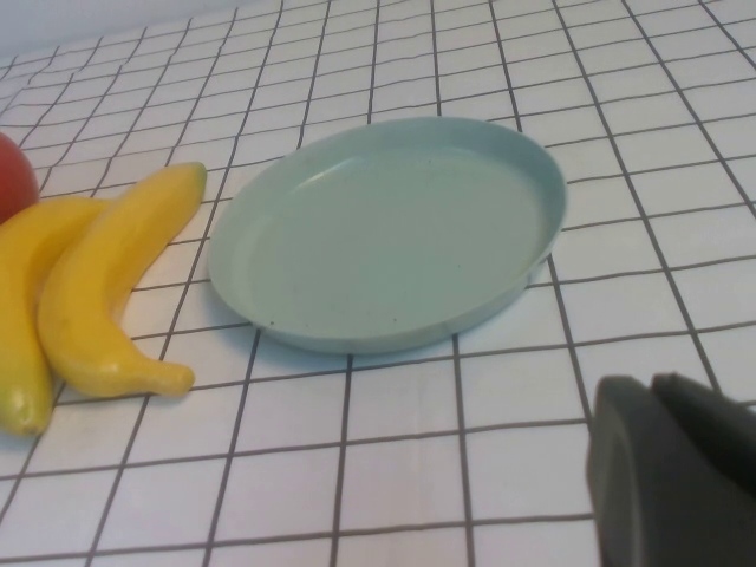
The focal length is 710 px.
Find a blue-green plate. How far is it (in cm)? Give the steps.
Location: (386, 236)
Opposite edges: (209, 270), (565, 203)
Span in pixels = √((565 − 209)² + (270 − 203)²) = 362 px
True span ≈ 19.3 cm
Distance from the camera = focal length × true span / span in pixels = 710 × 19.3 / 362 = 37.9 cm
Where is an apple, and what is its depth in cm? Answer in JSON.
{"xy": [19, 194], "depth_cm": 45.2}
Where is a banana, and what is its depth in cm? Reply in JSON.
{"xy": [92, 278], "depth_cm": 37.5}
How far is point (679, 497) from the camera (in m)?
0.073
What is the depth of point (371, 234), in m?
0.410
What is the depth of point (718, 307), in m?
0.319
